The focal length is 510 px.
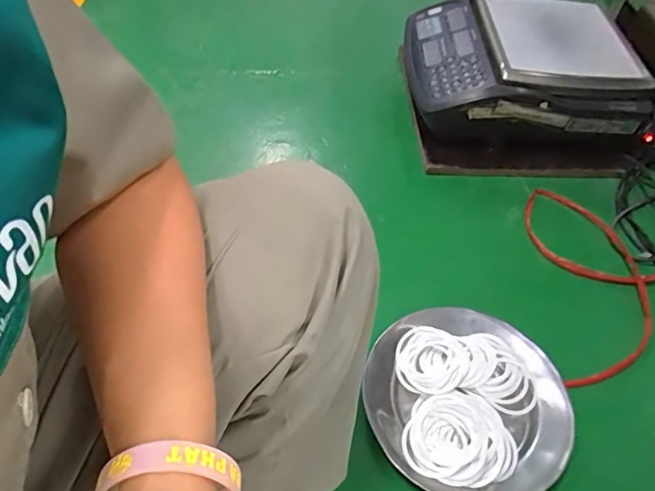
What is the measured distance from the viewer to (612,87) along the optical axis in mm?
785

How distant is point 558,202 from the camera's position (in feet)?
2.640

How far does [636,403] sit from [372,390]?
0.373m

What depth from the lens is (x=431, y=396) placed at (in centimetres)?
57.0

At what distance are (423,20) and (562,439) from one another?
0.813 m

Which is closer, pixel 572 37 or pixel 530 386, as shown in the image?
pixel 530 386

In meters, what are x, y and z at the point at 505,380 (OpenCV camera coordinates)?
(0.206, 0.156, 0.589)

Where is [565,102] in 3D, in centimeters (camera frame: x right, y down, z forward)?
(36.7, -22.1, 79.2)

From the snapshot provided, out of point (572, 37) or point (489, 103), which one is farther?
point (572, 37)

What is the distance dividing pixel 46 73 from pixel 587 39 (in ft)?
3.139

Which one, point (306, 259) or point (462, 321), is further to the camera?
point (462, 321)

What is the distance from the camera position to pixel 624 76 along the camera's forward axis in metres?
0.777

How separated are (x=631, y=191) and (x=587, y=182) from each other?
6.9 centimetres

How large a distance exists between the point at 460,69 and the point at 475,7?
170 mm

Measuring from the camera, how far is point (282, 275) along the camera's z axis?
310mm

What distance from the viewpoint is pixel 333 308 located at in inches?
12.16

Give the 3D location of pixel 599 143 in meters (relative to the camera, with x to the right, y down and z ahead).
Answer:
(0.442, -0.166, 0.833)

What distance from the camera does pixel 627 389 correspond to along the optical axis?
2.305ft

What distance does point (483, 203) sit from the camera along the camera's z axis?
2.745 feet

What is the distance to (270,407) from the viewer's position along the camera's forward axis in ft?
1.032

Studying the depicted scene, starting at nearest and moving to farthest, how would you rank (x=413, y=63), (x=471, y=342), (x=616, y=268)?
(x=471, y=342) < (x=616, y=268) < (x=413, y=63)

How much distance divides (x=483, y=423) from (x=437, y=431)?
5.0 cm

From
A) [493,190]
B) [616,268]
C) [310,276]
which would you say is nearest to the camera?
[310,276]
